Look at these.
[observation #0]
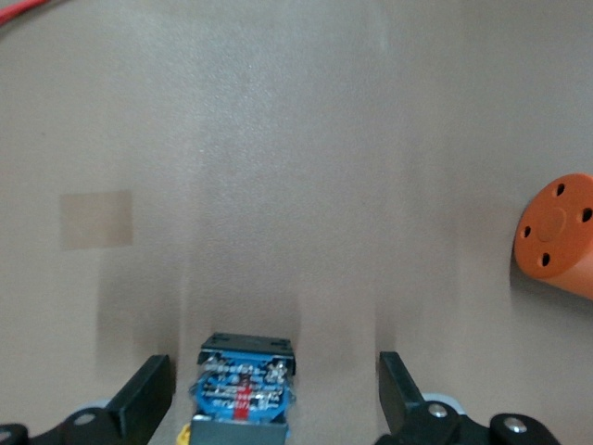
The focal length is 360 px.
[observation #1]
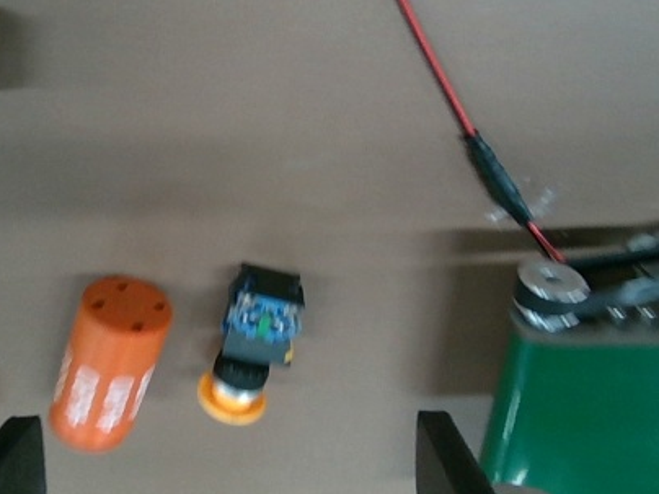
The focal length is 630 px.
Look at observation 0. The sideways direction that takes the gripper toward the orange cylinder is right.
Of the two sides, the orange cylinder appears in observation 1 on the left.
